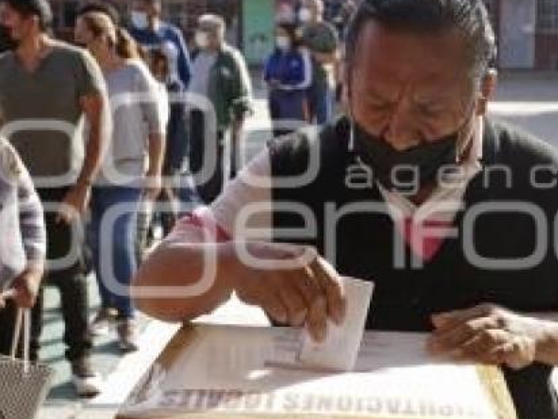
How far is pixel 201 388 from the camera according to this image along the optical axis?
124cm

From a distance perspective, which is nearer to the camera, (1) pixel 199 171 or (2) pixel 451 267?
(2) pixel 451 267

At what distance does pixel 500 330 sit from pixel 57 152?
11.9ft

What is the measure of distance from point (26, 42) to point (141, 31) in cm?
447

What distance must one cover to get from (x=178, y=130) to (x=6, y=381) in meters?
5.01

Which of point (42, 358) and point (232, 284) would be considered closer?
point (232, 284)

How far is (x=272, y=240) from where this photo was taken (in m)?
1.53

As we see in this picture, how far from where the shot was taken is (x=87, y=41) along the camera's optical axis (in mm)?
5621

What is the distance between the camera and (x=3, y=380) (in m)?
3.37

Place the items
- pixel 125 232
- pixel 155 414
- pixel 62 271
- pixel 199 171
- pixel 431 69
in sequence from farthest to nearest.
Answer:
pixel 199 171
pixel 125 232
pixel 62 271
pixel 431 69
pixel 155 414

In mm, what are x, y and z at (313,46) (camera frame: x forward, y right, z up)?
(9631, 326, 1531)

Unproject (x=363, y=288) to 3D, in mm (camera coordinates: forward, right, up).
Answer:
(1344, 111, -103)

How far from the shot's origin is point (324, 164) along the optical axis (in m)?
1.50

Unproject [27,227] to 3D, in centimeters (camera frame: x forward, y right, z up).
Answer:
(384, -91, -6)

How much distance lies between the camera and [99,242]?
551cm

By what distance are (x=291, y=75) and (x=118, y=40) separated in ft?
11.5

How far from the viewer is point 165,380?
1267 millimetres

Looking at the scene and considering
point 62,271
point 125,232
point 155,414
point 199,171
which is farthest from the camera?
point 199,171

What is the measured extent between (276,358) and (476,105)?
1.48ft

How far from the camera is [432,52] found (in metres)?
1.36

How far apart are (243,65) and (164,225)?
5.31 feet

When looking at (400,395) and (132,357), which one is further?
(132,357)

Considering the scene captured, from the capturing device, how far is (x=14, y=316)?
368 cm
